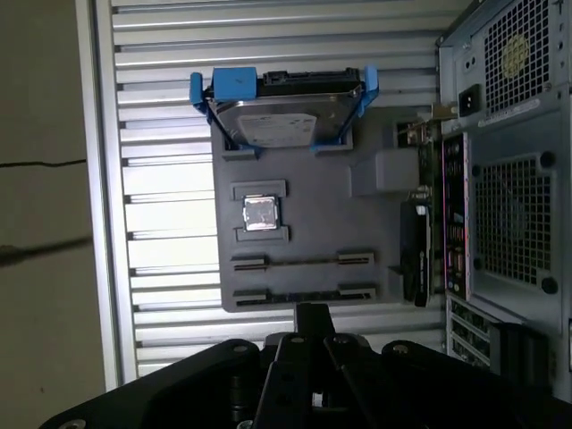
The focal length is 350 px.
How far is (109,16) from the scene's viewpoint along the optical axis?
367 millimetres

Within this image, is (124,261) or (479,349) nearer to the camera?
(479,349)

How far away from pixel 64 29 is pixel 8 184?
0.540 metres

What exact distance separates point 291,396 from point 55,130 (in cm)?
135.7

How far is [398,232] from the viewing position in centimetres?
37.2

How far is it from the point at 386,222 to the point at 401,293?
2.93 inches

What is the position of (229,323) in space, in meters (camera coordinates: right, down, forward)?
(-0.062, 0.113, 0.382)

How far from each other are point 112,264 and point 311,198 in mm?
227

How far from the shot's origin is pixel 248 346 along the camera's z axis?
0.111 metres

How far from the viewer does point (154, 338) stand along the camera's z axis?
1.256ft

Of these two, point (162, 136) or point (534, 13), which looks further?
point (162, 136)

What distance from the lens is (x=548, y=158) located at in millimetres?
224

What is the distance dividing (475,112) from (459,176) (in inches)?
2.41

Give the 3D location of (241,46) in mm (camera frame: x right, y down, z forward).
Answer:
(-47, -181, 370)

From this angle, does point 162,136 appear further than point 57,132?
No

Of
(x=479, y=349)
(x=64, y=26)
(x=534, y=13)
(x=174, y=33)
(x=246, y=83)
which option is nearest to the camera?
(x=246, y=83)

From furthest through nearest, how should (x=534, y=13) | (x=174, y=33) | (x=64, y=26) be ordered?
(x=64, y=26)
(x=174, y=33)
(x=534, y=13)

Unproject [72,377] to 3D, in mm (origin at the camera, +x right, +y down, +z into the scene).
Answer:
(-727, 540, 1187)

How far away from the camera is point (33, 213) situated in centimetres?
115.5

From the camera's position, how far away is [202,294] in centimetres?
38.1

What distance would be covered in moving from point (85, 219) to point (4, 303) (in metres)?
0.404

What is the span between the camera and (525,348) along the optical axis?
9.23 inches

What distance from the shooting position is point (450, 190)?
355 millimetres
